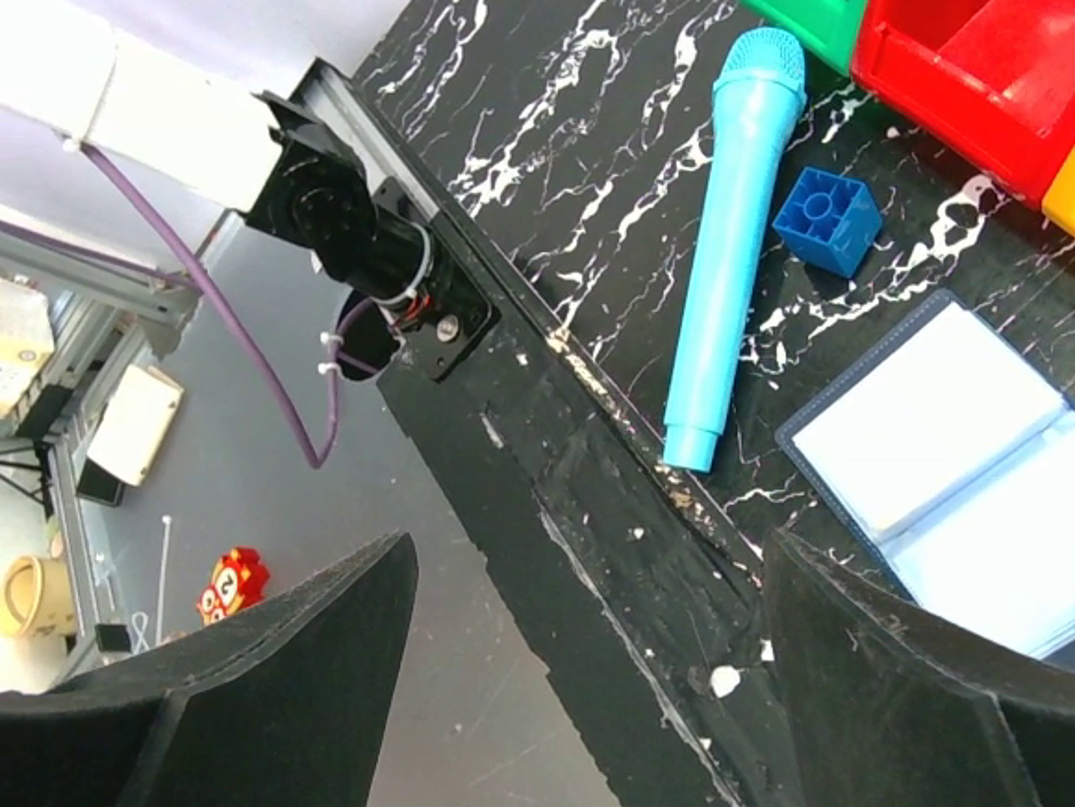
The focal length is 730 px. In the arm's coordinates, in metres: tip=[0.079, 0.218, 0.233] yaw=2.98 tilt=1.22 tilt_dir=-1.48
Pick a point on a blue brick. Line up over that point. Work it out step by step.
Blue brick: at (829, 217)
Where the gripper would land: (866, 612)
Offset right in the image ~ 0.012 m (measured in the arm's xy plane; from this camera angle, the point appears left of the landing spot)
Offset up in the image ~ 0.176 m
Image right, in the arm's axes = (cos(yaw), sin(yaw)) = (cos(2.98), sin(2.98)) = (-0.987, 0.161)
Image up, in the arm's axes = (-sin(yaw), cos(yaw)) = (-0.161, -0.987)
Move = offset right * image right + offset up * image up = 0.012 * (-0.987, 0.161) + 0.176 * (-0.161, -0.987) = (-0.040, -0.172) m
New position = tip + move = (0.079, 0.218) + (-0.040, -0.172) = (0.039, 0.046) m
Distance to move = sqrt((-0.040)**2 + (-0.172)**2) = 0.177 m
Lined up before moving (within 0.02 m)? 0.177 >= 0.02, so no
